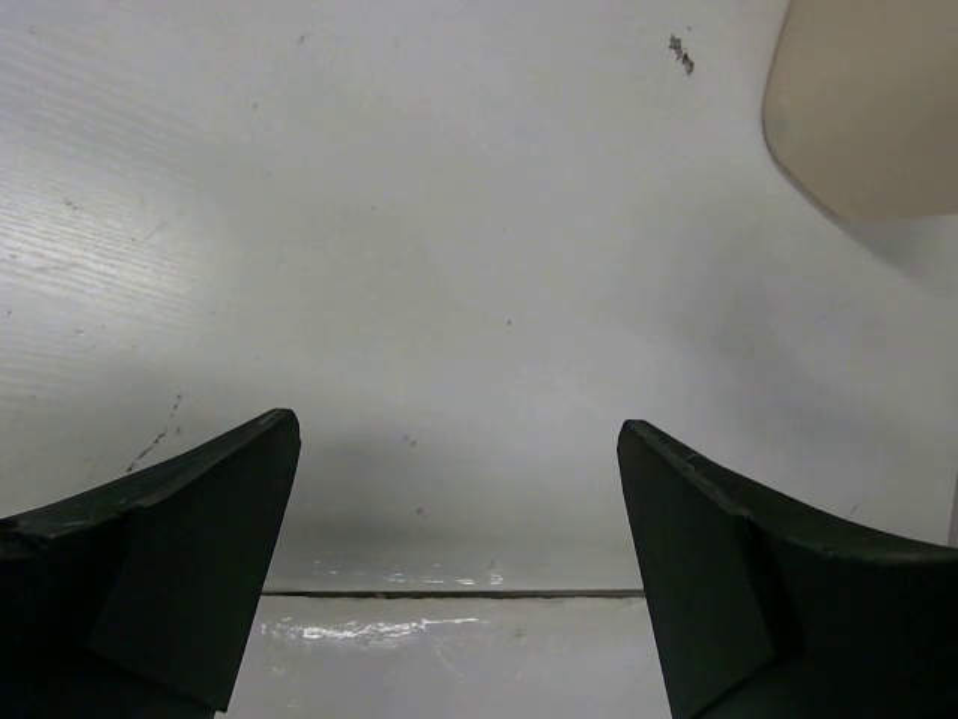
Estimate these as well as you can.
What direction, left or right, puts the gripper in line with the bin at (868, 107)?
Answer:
right
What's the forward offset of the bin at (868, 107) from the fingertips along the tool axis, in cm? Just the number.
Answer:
31.1
